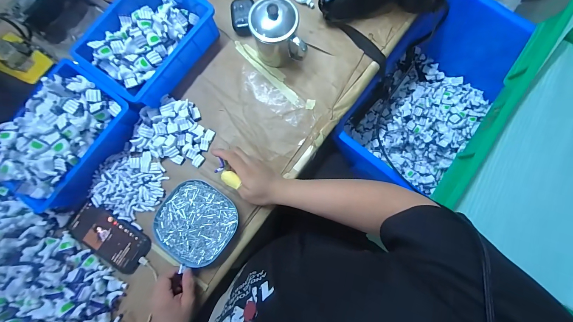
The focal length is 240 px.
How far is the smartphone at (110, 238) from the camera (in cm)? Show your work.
Edges: (80, 209), (146, 255)
Actual span across the line of sight ≈ 16.1 cm
Span in pixels = √((146 − 80)² + (255 − 209)²) = 80 px
Depth = focal length × actual span / span in pixels = 240 × 16.1 / 80 = 48.3 cm
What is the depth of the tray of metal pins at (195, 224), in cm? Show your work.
Edges: (221, 192), (171, 256)
Actual span across the line of sight ≈ 15.6 cm
Span in pixels = √((221 − 171)² + (256 − 192)²) = 81 px
Depth = focal length × actual span / span in pixels = 240 × 15.6 / 81 = 46.2 cm
